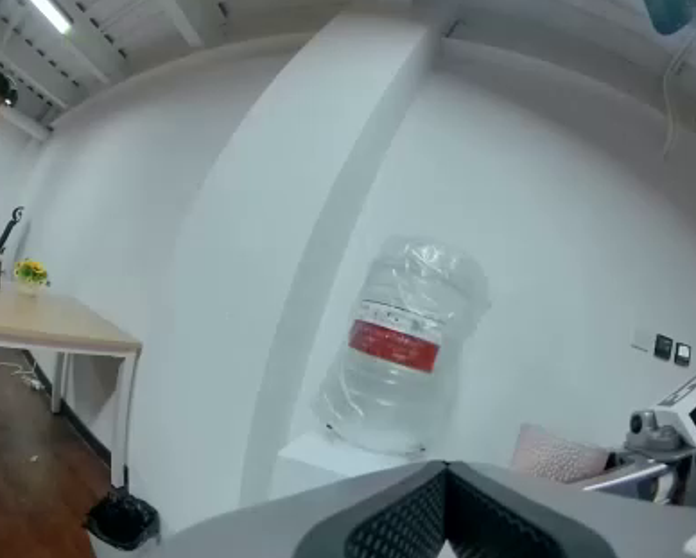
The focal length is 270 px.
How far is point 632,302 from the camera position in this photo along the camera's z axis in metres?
0.70

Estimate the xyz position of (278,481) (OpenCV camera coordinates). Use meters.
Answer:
(-0.157, 0.374, 0.448)

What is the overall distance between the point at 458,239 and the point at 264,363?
0.77 metres

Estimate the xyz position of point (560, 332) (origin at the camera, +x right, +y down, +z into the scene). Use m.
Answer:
(0.752, 0.173, 0.757)

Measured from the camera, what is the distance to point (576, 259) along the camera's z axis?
0.82 m

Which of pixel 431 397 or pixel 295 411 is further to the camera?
pixel 295 411

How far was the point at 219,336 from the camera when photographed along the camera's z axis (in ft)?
2.65

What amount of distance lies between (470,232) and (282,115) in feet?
2.75

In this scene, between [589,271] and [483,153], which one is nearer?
[589,271]

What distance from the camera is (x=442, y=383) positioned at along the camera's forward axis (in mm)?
490

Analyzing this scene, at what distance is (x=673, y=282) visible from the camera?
2.169ft

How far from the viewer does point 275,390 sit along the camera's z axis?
79.1 cm

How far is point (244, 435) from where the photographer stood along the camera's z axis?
70.2cm

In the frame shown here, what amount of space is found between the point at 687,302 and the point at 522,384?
3.238ft

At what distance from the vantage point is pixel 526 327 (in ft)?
2.62

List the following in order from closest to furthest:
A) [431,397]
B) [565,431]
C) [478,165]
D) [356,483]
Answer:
[356,483] < [431,397] < [565,431] < [478,165]

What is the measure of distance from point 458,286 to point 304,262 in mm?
464

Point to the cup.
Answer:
[560,453]

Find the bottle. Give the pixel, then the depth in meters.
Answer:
(397, 343), 0.492 meters
